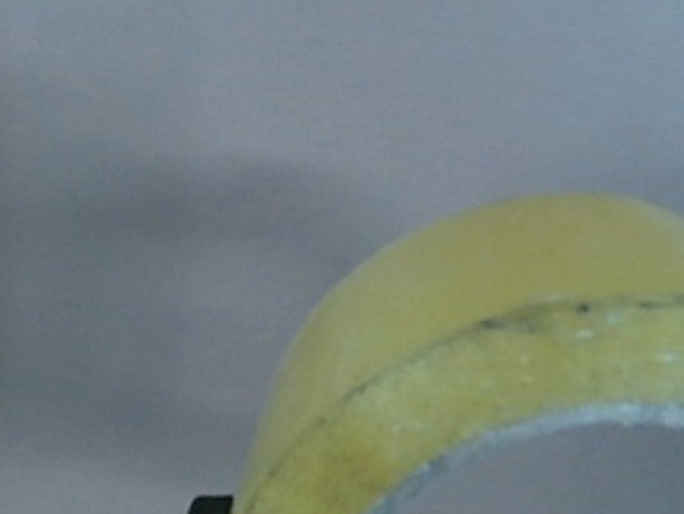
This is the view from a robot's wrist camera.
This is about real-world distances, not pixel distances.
(1) how far apart pixel (350, 24) and pixel (466, 150)
Solution: 5.9 cm.
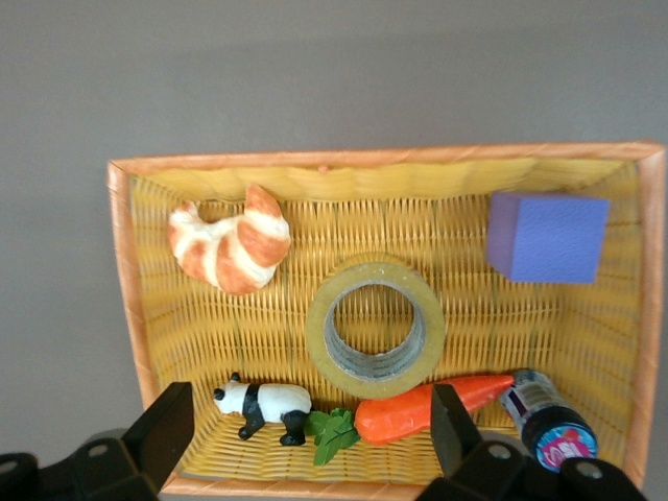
(2) how far apart pixel (621, 195) and pixel (418, 266)
Solution: 16.0 cm.
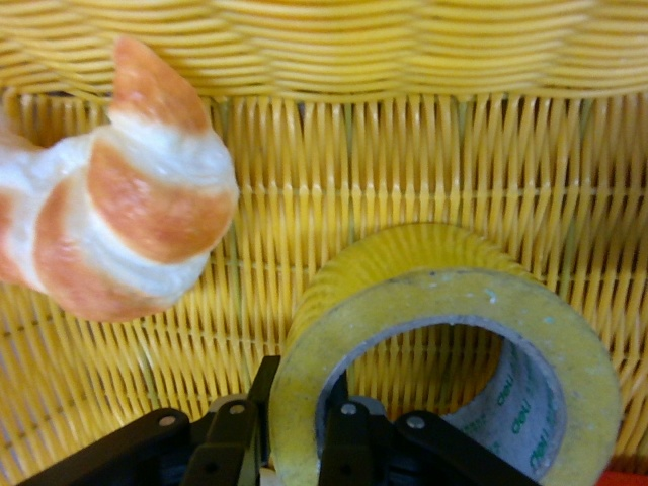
(3) how far apart pixel (561, 131) and pixel (16, 280)
Solution: 19.2 cm.
